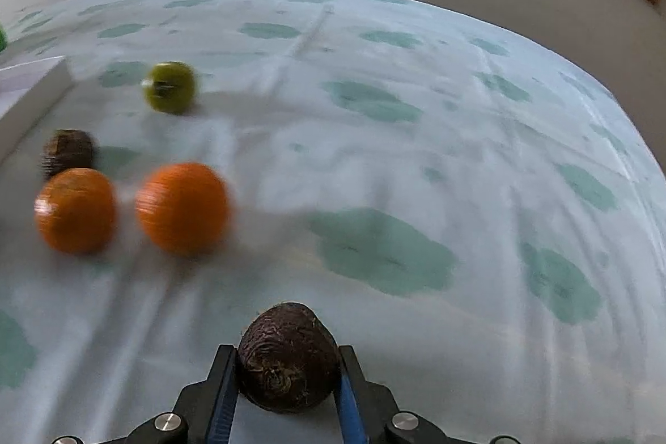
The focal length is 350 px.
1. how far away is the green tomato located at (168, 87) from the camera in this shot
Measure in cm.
The depth is 19 cm.
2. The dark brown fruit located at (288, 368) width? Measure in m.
Just about 0.03 m.
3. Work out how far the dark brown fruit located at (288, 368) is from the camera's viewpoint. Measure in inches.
It's roughly 4 in from the lens.
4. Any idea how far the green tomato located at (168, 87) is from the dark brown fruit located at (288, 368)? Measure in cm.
Approximately 18 cm.
